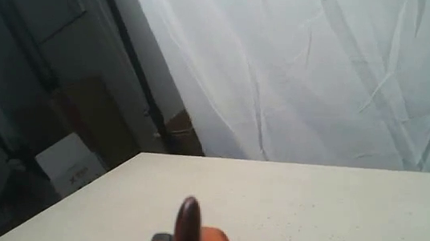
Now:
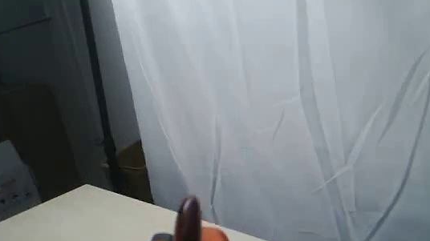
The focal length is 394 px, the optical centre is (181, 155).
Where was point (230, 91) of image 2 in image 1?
[254, 26]
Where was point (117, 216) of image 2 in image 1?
[168, 174]
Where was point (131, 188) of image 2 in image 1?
[185, 151]
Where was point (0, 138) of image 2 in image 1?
[66, 132]
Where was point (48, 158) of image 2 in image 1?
[113, 144]
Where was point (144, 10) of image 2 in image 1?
out of view
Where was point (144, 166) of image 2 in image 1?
[191, 127]
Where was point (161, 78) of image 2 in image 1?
[187, 33]
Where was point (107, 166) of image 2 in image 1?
[159, 135]
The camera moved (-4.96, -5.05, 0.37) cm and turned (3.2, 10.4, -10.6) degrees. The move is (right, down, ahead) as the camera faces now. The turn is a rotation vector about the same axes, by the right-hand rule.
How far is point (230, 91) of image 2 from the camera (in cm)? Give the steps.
Same point in image 1: (254, 26)
Lens distortion: small
With the camera's turn undone = (254, 26) rotated by (-3.2, -10.4, 10.6) degrees = (201, 61)
Disparity in y = 61 − 91 = -30 px
Pixels from centre = 61 − 155 = -94 px
Depth = (focal length × move down − pixels from centre × move ahead) ÷ disparity = (394 × (-5.05) − (-94) × 0.37) ÷ (-30) = (-1989.7 − (-34.78)) ÷ (-30) = -1954.92 ÷ (-30) = 65.2 cm
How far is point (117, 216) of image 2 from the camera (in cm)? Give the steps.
Same point in image 1: (168, 174)
Lens distortion: small
With the camera's turn undone = (168, 174) rotated by (-3.2, -10.4, 10.6) degrees = (90, 187)
Disparity in y = 187 − 216 = -29 px
Pixels from centre = 187 − 155 = 32 px
Depth = (focal length × move down − pixels from centre × move ahead) ÷ disparity = (394 × (-5.05) − 32 × 0.37) ÷ (-29) = (-1989.7 − 11.84) ÷ (-29) = -2001.54 ÷ (-29) = 69.0 cm
